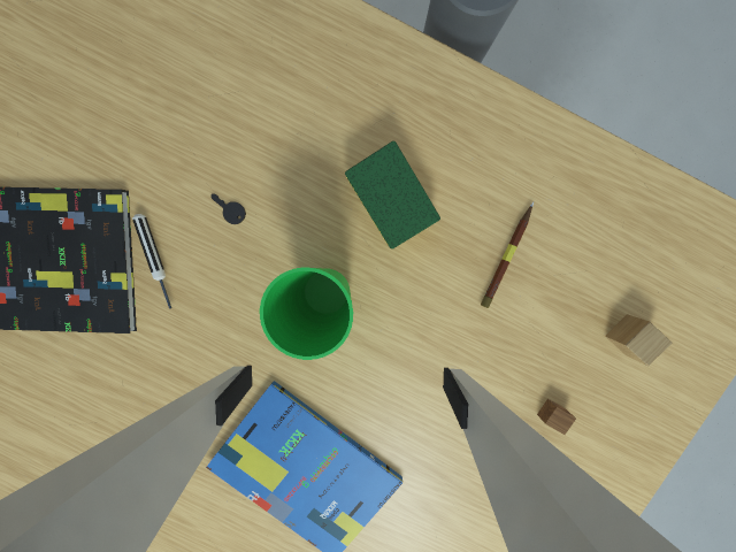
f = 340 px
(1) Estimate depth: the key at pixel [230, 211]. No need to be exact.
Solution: Looks like 38 cm.
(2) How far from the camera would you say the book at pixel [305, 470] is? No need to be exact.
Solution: Estimated at 41 cm.
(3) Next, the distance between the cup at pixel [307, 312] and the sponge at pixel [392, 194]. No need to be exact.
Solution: About 15 cm, straight-line.
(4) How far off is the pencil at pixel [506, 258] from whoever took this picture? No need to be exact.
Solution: 38 cm.
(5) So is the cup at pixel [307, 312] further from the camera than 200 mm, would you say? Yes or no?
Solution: Yes
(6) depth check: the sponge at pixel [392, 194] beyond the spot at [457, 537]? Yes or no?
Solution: No
